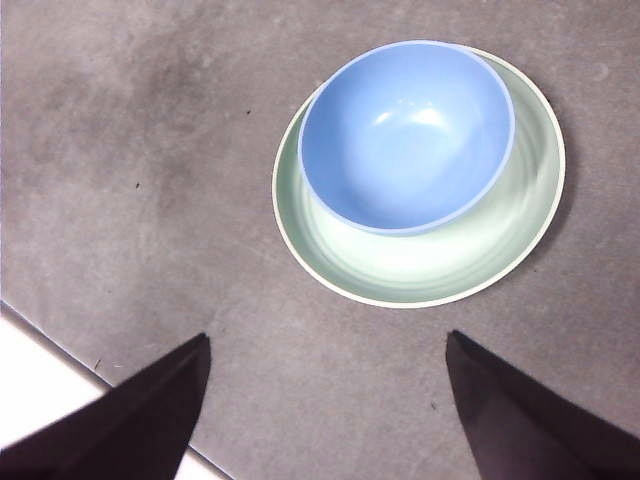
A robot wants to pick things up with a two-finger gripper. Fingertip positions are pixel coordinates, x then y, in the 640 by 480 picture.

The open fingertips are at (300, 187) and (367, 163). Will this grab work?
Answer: Yes

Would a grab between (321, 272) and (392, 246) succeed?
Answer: No

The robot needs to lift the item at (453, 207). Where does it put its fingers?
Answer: [[298, 182], [369, 161]]

